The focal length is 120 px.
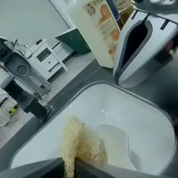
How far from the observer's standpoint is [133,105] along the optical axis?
0.261 meters

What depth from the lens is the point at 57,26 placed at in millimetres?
2584

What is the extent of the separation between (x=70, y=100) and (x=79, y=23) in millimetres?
236

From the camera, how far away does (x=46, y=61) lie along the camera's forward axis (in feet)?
7.201

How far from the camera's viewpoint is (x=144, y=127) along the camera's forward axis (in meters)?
0.210

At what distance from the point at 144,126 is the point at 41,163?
0.198 metres

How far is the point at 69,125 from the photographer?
118 millimetres

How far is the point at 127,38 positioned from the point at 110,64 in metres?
0.201

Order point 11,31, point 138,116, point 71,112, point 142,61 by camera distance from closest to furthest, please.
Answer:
point 142,61 → point 138,116 → point 71,112 → point 11,31

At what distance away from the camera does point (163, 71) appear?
270 mm

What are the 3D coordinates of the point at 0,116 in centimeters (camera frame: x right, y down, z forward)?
(-194.3, 57.7, 204.4)

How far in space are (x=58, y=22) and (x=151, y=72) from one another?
3007 millimetres

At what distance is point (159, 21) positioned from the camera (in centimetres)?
12.2

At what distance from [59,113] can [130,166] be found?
0.897ft

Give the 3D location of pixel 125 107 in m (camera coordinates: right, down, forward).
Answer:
(0.087, 0.043, 0.275)

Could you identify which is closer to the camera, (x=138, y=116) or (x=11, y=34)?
(x=138, y=116)

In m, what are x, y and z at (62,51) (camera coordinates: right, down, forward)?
(-0.587, -0.869, 2.589)

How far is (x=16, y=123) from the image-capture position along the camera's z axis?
205.3cm

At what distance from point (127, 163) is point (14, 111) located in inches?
117.64

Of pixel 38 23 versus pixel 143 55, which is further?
pixel 38 23

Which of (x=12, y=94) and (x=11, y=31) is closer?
(x=12, y=94)

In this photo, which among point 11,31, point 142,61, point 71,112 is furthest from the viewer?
point 11,31

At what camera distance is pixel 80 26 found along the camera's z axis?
0.318 metres
